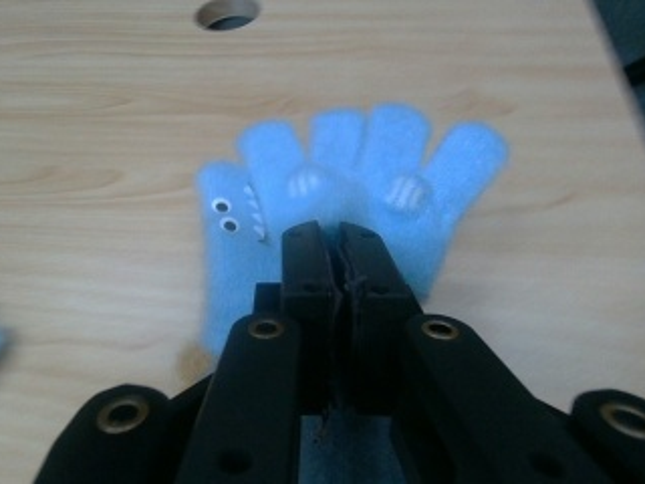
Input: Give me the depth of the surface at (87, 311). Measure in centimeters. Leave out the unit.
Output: 18.7
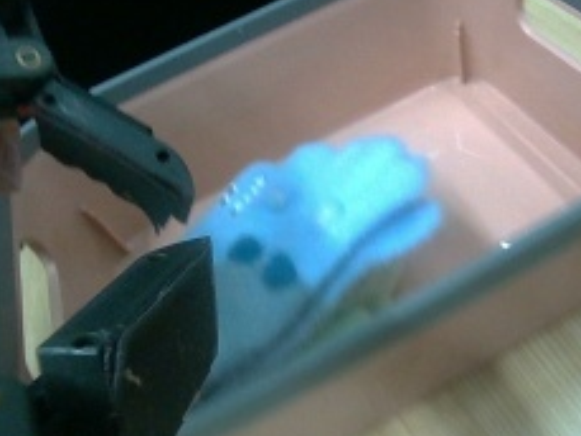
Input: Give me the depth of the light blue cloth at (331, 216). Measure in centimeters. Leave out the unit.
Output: 20.3
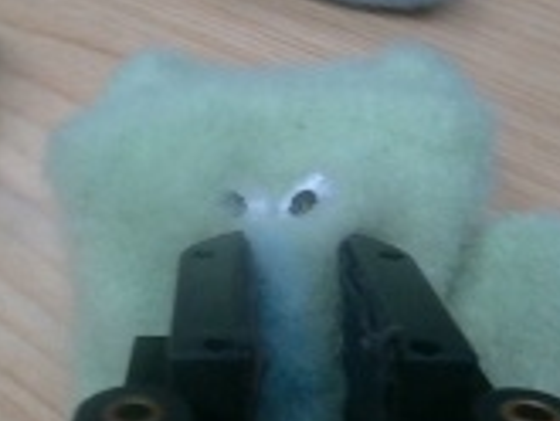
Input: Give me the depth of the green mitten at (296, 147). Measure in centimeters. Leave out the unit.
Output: 9.9
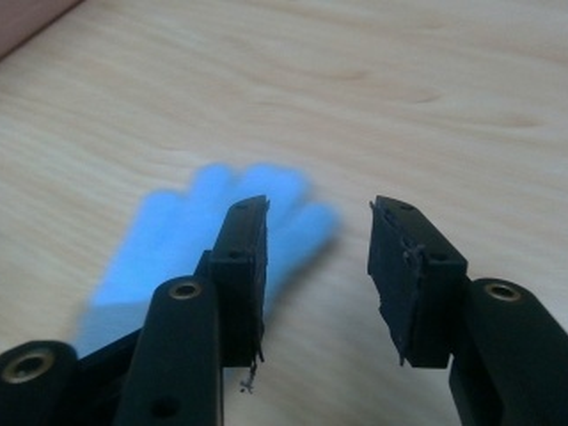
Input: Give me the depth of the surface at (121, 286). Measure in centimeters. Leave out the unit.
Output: 15.5
